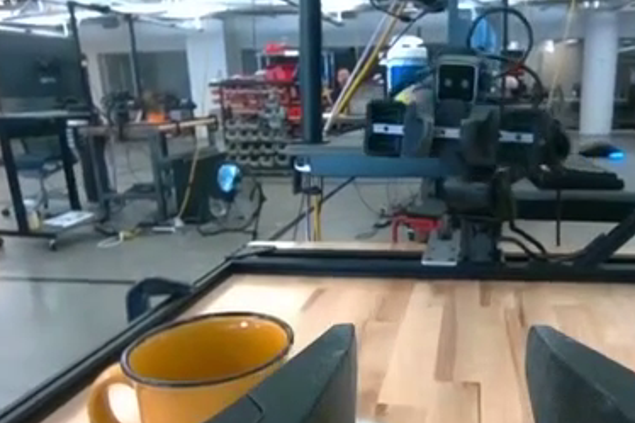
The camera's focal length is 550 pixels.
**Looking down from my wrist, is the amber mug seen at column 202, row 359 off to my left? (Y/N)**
Y

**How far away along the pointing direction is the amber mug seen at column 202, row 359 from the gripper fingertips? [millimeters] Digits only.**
209

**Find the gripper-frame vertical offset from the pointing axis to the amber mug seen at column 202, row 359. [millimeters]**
128 down

